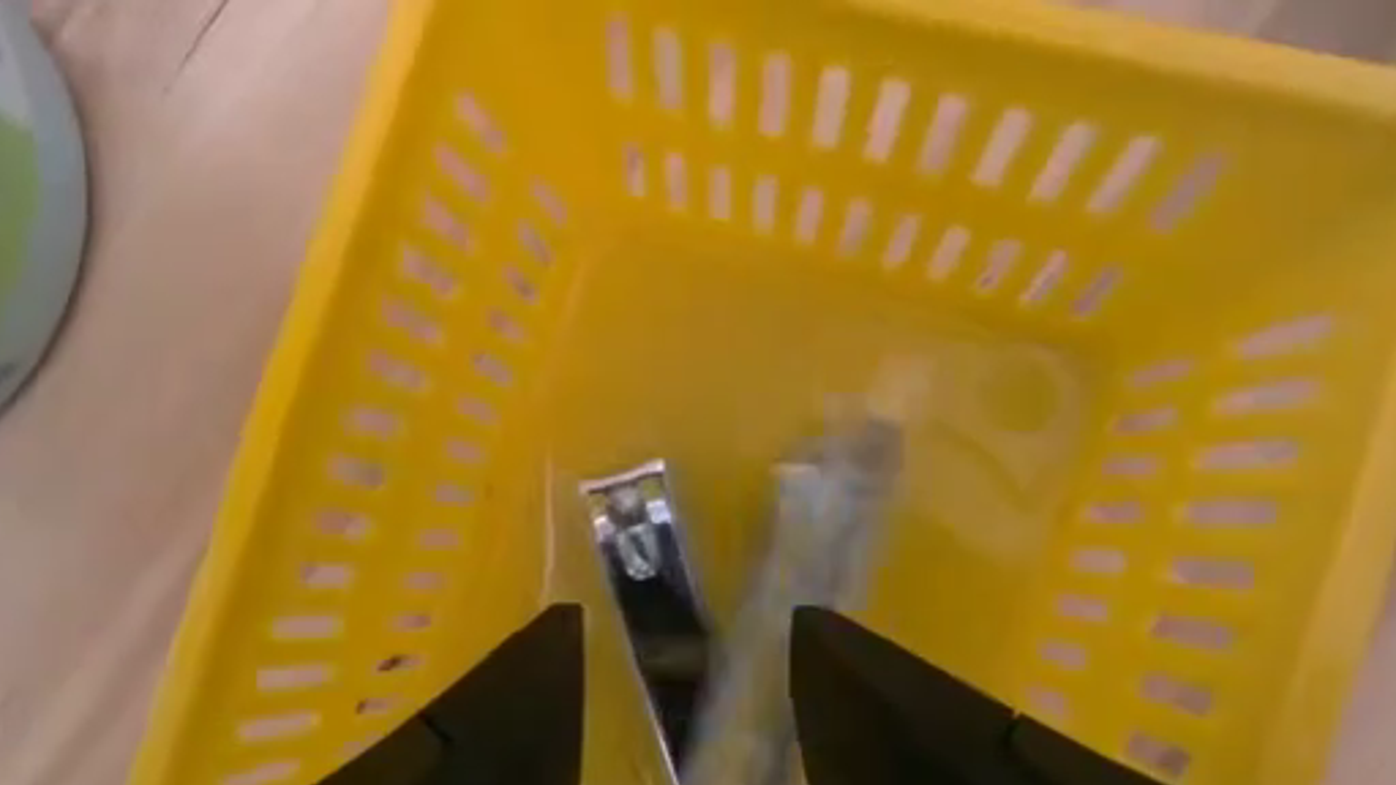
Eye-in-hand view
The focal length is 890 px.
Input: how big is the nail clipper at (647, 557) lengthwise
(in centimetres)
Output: Estimated 3.9 centimetres.
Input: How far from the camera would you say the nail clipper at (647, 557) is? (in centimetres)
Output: Roughly 13.4 centimetres from the viewpoint.
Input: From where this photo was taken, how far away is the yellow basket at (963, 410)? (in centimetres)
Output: Close to 13.9 centimetres.
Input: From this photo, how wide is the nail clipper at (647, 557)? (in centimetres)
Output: About 1.2 centimetres, judging by the image.
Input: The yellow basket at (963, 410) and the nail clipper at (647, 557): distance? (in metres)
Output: Estimated: 0.055 metres.
